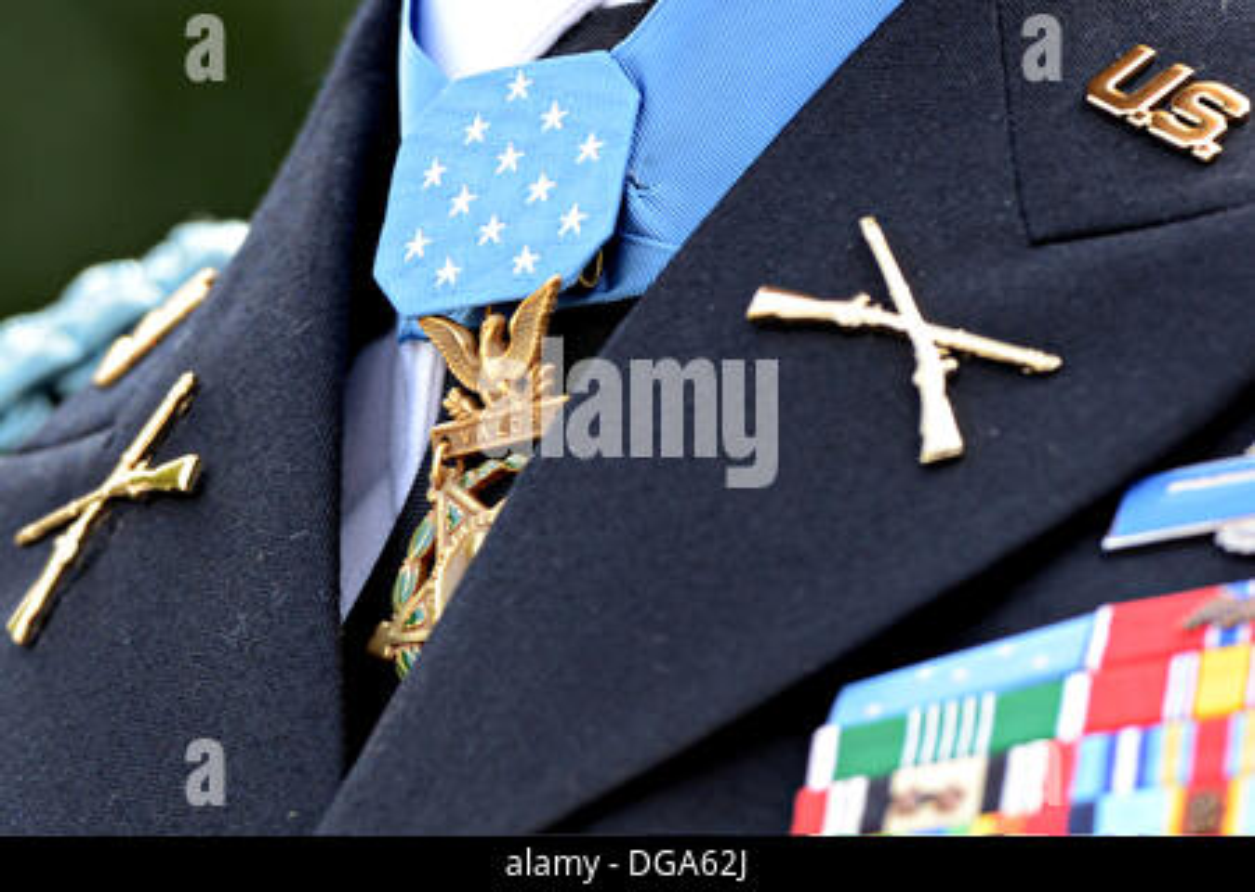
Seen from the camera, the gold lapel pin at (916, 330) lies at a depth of 0.494 m.
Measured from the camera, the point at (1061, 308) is 0.492 m away.
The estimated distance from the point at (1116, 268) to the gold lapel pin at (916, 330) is 0.028 m.
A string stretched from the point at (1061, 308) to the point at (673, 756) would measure 0.079 m.
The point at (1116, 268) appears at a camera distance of 0.493 m.
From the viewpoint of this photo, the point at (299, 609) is 0.531 m away.
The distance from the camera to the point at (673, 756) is 0.480 m.
